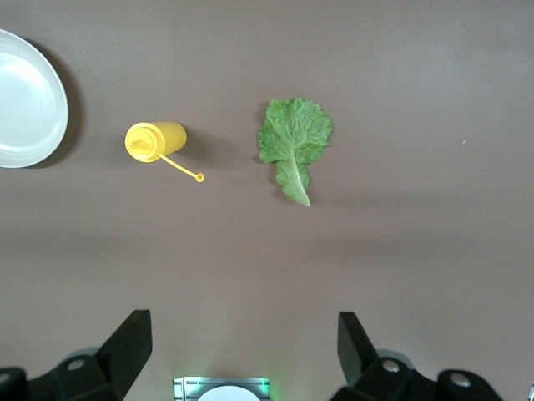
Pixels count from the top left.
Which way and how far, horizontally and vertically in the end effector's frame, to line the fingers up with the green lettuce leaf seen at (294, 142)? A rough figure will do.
5 cm right / 11 cm up.
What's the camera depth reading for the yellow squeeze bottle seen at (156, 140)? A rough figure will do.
About 38 cm.
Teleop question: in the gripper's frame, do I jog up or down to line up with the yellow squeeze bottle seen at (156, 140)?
Up.
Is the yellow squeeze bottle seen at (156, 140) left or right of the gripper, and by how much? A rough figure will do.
12 cm left.
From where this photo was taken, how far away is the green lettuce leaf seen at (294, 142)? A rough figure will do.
About 51 cm.
